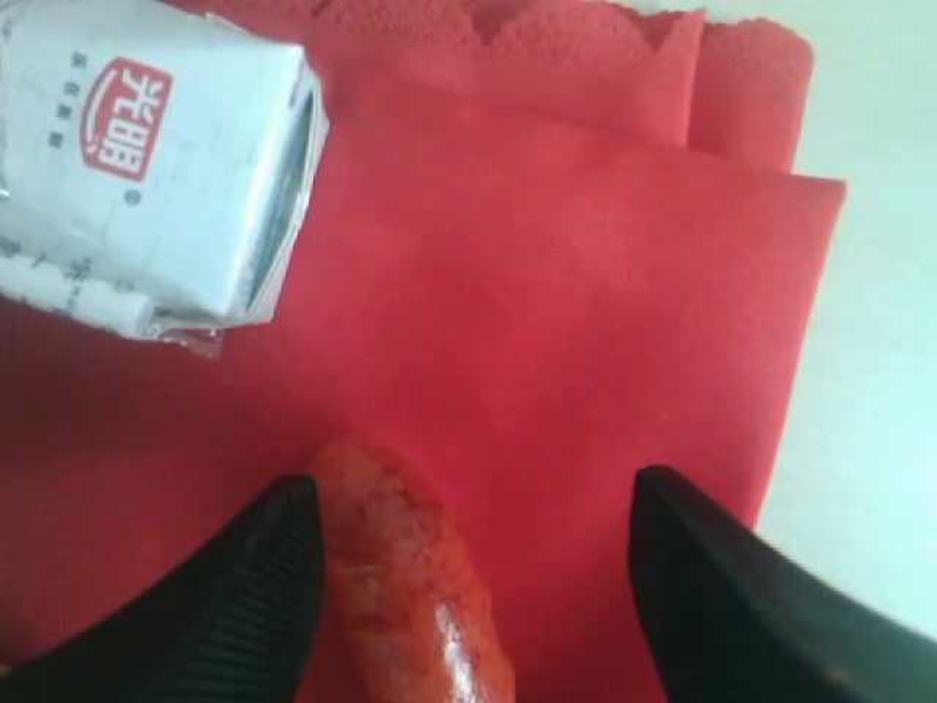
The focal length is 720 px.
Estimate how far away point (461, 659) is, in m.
0.131
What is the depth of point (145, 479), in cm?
15.0
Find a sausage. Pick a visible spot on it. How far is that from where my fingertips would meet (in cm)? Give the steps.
Where the fingertips would meet: at (475, 525), depth ~ 12.0 cm
Sausage: at (412, 604), depth ~ 13.0 cm
Ahead = object depth - fingertip depth = 13.0 - 12.0 = 1.0 cm
Right of the fingertips ~ -1.1 cm
Down from the fingertips ~ 1.7 cm
Distance = sqrt(ahead**2 + right**2 + down**2) = sqrt(1.0**2 + (-1.1)**2 + 1.7**2) = 2.3 cm
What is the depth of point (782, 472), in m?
0.164
